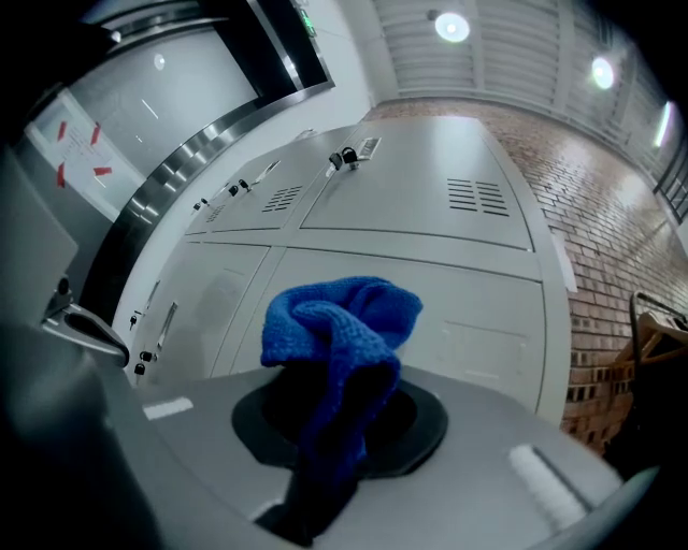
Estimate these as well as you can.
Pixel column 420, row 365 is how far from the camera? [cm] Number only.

9.5

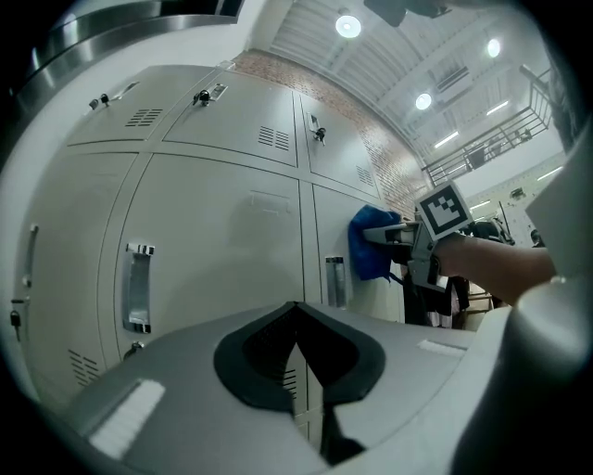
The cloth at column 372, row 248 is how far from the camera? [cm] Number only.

25.0

